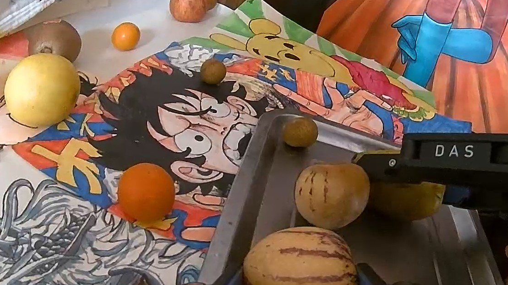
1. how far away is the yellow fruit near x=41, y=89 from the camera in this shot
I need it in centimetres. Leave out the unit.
17.2
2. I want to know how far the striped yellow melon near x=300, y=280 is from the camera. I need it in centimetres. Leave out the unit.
12.4
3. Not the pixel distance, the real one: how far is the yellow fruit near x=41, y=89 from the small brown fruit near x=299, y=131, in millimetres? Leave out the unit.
204
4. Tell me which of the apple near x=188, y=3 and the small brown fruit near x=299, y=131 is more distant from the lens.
apple
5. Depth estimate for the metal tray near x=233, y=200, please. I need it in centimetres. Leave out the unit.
19.9
